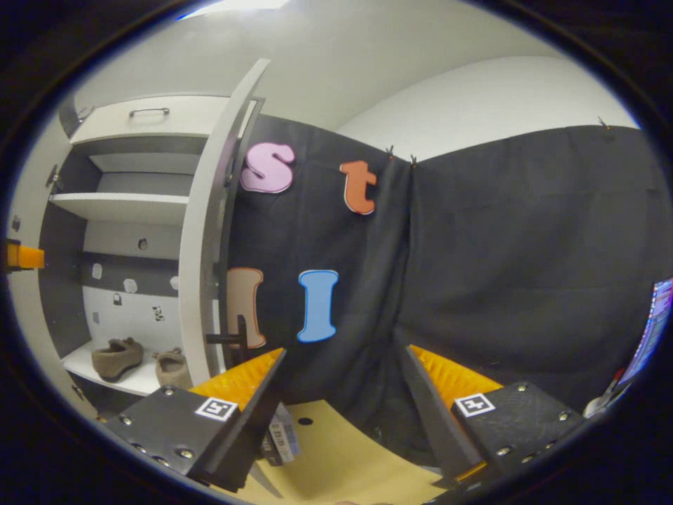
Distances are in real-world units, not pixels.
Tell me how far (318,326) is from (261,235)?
443mm

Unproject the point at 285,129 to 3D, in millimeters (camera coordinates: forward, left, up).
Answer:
(812, 219, 594)

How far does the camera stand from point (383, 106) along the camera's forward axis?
154.3 centimetres

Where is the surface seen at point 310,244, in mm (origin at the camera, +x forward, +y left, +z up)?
(819, 94, 33)

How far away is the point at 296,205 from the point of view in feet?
2.653

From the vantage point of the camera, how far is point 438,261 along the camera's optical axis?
0.836 m

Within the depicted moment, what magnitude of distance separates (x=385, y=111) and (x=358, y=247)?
1472 mm

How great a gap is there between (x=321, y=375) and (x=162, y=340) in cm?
64.0

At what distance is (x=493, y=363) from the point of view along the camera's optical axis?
52.6cm

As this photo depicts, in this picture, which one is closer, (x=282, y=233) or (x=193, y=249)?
(x=193, y=249)

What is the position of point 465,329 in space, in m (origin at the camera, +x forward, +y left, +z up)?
(0.658, -0.454, -0.305)

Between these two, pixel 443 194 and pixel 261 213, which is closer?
pixel 261 213

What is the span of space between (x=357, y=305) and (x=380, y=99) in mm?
1960

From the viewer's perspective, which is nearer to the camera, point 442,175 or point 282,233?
point 282,233

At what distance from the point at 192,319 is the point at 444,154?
3.852ft

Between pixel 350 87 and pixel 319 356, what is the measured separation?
2151 mm

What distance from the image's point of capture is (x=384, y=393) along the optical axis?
89.0cm

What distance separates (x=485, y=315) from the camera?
0.618 meters

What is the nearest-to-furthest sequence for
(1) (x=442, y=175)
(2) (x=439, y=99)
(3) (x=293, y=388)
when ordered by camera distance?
1. (3) (x=293, y=388)
2. (1) (x=442, y=175)
3. (2) (x=439, y=99)

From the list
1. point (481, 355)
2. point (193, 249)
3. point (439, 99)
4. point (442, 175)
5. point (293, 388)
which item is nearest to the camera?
point (193, 249)

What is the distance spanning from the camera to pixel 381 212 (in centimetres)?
94.8

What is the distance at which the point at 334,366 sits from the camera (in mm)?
839

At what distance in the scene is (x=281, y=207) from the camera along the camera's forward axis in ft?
2.577
